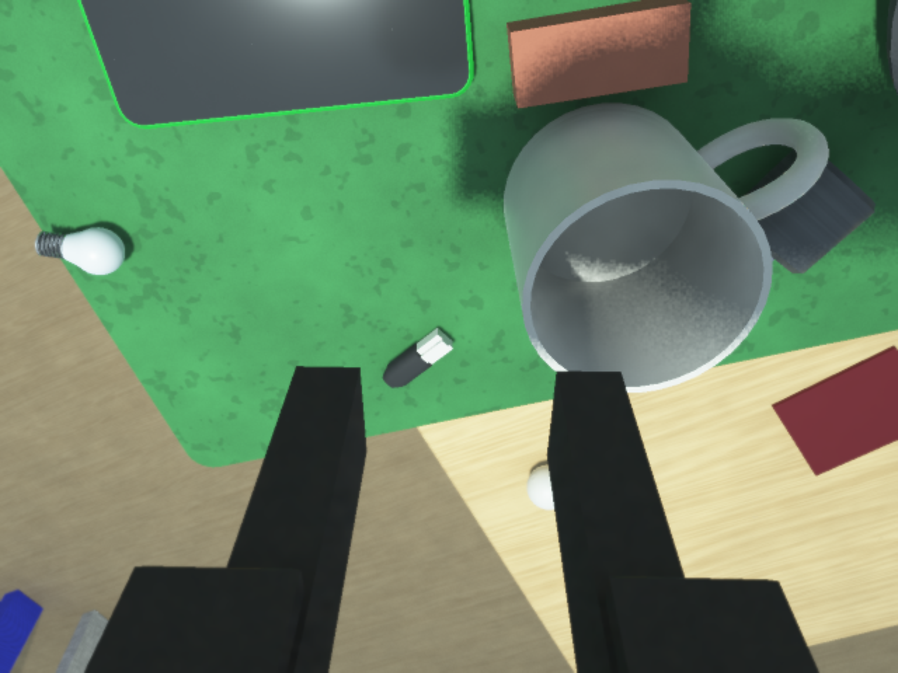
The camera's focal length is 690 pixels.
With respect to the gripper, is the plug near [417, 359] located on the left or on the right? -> left
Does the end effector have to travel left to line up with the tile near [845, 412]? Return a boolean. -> false
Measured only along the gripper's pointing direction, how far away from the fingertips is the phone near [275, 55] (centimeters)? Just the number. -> 17.2
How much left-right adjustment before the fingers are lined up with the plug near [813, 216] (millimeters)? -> 146 to the right
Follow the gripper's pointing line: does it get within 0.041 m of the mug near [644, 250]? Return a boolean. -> false
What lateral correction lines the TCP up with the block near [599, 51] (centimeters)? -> 5.2 to the right
